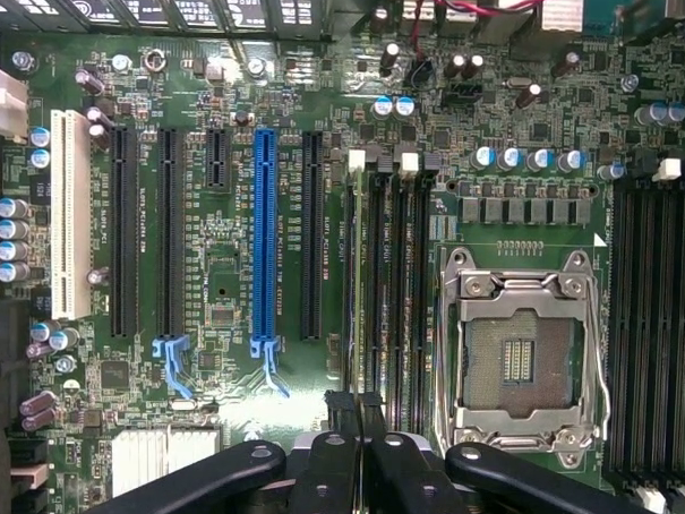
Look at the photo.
Question: What distance is the CPU socket at 519,354 from the camera at? Answer in a sentence.
Answer: Its depth is about 20.3 centimetres.

Question: Estimate depth: the motherboard at 219,245. Tell me briefly.
Answer: 19.8 centimetres, roughly.

Question: Depth estimate for the spot at pixel 369,215, please. Tell me briefly.
Answer: 20.0 centimetres.

Question: How far from the camera would you say the spot at pixel 441,283 is? Answer in a sentence.
Answer: I'd say 20.1 centimetres.

